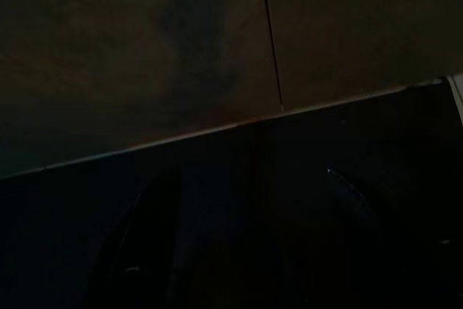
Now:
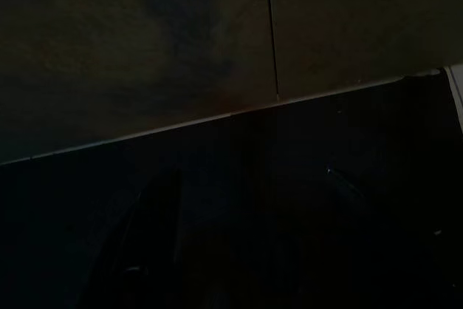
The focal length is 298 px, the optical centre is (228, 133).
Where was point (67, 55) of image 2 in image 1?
[82, 68]
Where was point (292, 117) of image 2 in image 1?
[296, 127]
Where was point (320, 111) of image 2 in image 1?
[325, 121]
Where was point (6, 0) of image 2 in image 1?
[31, 19]
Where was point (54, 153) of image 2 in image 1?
[66, 163]
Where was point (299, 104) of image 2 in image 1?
[303, 114]
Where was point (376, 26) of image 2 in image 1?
[373, 37]
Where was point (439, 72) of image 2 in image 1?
[440, 81]
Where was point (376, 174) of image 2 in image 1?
[381, 182]
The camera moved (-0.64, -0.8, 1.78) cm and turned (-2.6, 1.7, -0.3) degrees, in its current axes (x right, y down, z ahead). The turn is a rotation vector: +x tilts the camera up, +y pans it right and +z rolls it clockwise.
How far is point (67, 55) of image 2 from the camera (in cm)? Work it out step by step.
In image 1: (82, 68)
Lens distortion: small
Corrected for the turn = (82, 68) rotated by (2.6, -1.7, 0.3) degrees = (70, 52)
Shift in x = 70 - 67 = 3 px, too small to triangulate
Estimated depth ≈ 33.2 cm
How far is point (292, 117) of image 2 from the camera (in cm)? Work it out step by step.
In image 1: (296, 127)
Lens distortion: small
Corrected for the turn = (296, 127) rotated by (2.6, -1.7, 0.3) degrees = (287, 114)
Shift in x = 287 - 292 = -5 px, too small to triangulate
Estimated depth ≈ 71.0 cm
